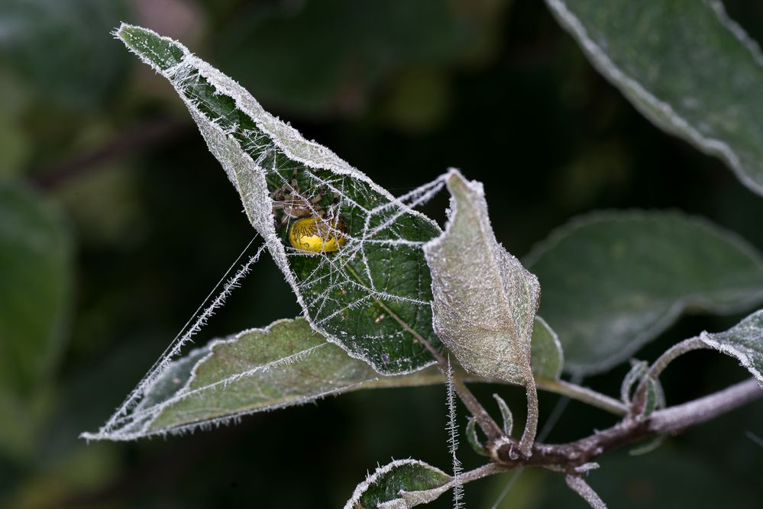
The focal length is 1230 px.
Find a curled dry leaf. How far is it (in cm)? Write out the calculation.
Location: (483, 296)
Endpoints: (447, 175), (527, 452)
Size in the image = √((527 − 447)² + (452 − 175)²) = 288 px
Actual size ≈ 4.1 cm
Depth = focal length × actual size ÷ size in the image = 1230 × 4.1 ÷ 288 = 17.5 cm
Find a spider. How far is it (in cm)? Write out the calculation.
Location: (308, 219)
Endpoints: (278, 188), (337, 249)
Size in the image = √((337 − 278)² + (249 − 188)²) = 85 px
Actual size ≈ 1.3 cm
Depth = focal length × actual size ÷ size in the image = 1230 × 1.3 ÷ 85 = 18.8 cm
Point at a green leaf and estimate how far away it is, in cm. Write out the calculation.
Location: (254, 379)
Endpoints: (86, 436), (541, 330)
Size in the image = √((541 − 86)² + (436 − 330)²) = 467 px
Actual size ≈ 7.5 cm
Depth = focal length × actual size ÷ size in the image = 1230 × 7.5 ÷ 467 = 19.8 cm
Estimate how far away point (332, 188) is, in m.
0.183
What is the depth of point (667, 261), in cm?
27.4
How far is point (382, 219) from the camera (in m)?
0.184
